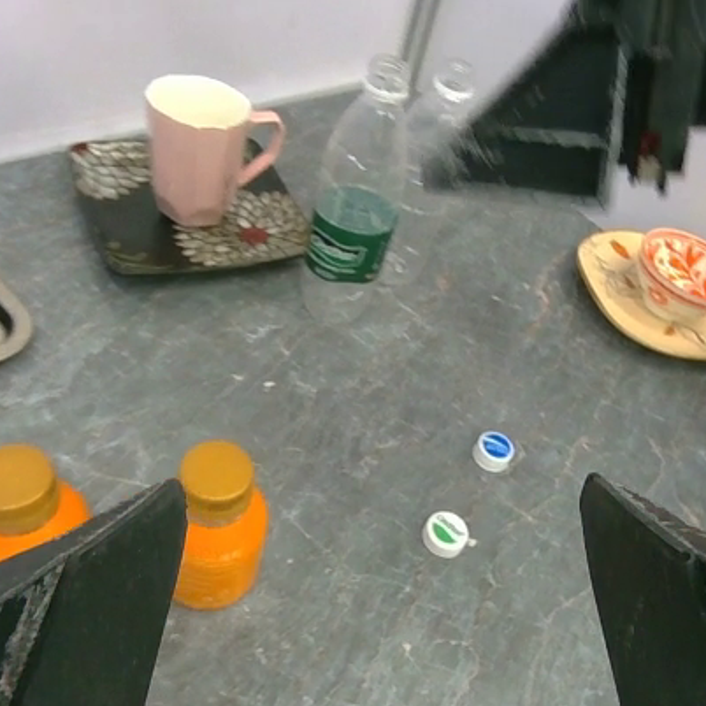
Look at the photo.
Leave the leftmost of the two items and take the other. Which one gets taken, the orange bottle seen at x=227, y=508 or the blue-and-white bottle cap seen at x=496, y=450?

The blue-and-white bottle cap.

From the viewpoint of someone looking out from the camera, is the blue-and-white bottle cap seen at x=496, y=450 on their right or left?

Right.

If the orange bottle seen at x=227, y=508 gets picked up only if it is not closer to the camera than the blue-and-white bottle cap seen at x=496, y=450, does the orange bottle seen at x=227, y=508 get picked up?

No.

